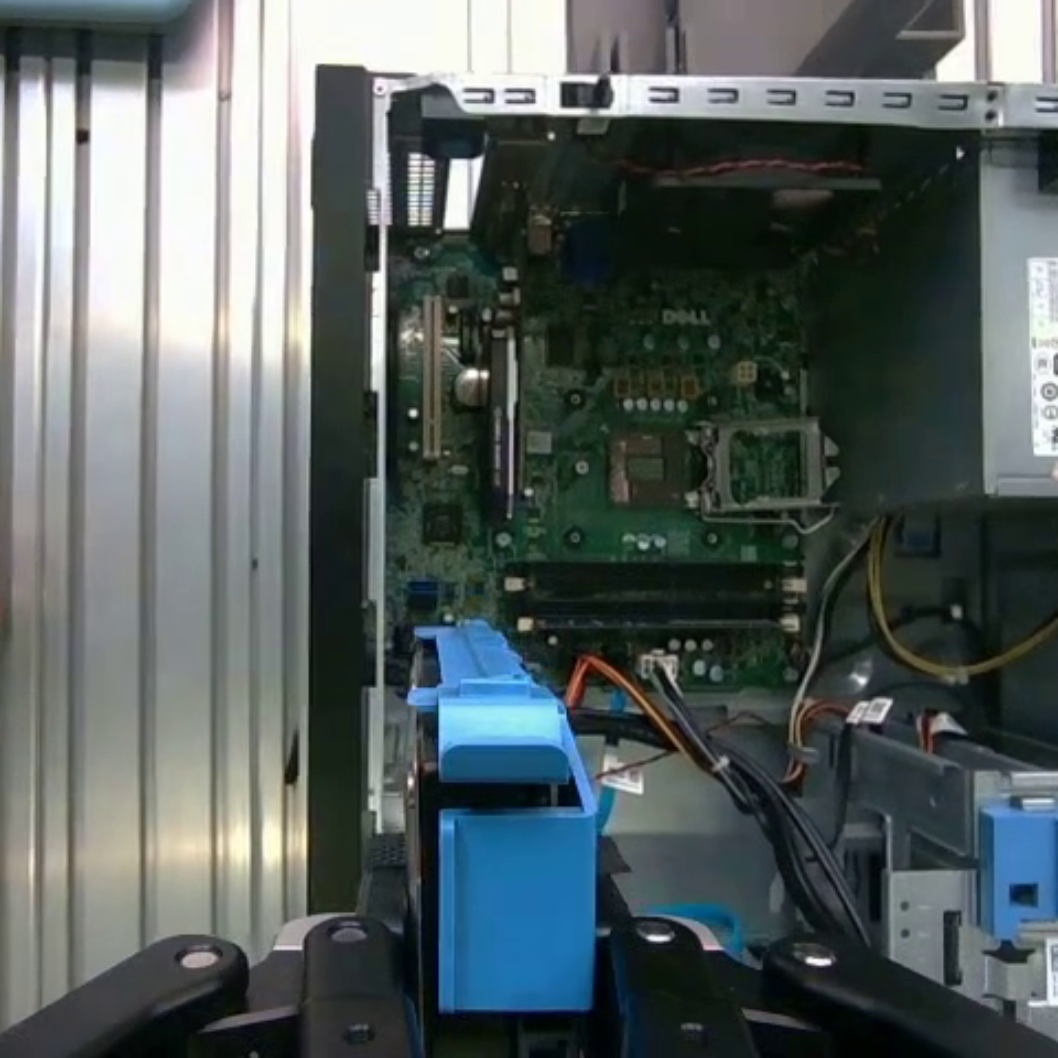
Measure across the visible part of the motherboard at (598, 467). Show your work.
Real size ≈ 20.2 cm
Opposite edges: (585, 651), (612, 279)
Size in pixels = sqrt((612 - 585)^2 + (651 - 279)^2) = 373 px
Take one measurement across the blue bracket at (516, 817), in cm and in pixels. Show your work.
Real size ≈ 2.0 cm
Opposite edges: (440, 824), (593, 810)
Size in pixels = sqrt((593 - 440)^2 + (824 - 810)^2) = 154 px
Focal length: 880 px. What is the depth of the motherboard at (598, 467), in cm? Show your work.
Distance = focal length * real size / size in pixels = 880 * 20.2 / 373 = 47.7 cm
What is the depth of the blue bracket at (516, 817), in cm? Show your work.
Distance = focal length * real size / size in pixels = 880 * 2.0 / 154 = 11.4 cm
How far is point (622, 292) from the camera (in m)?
0.477
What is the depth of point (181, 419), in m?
0.489
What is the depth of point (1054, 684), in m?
0.417
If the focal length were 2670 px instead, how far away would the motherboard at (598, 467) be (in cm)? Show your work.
Distance = focal length * real size / size in pixels = 2670 * 20.2 / 373 = 144.6 cm
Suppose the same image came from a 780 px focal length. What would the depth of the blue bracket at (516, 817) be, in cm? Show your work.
Distance = focal length * real size / size in pixels = 780 * 2.0 / 154 = 10.1 cm
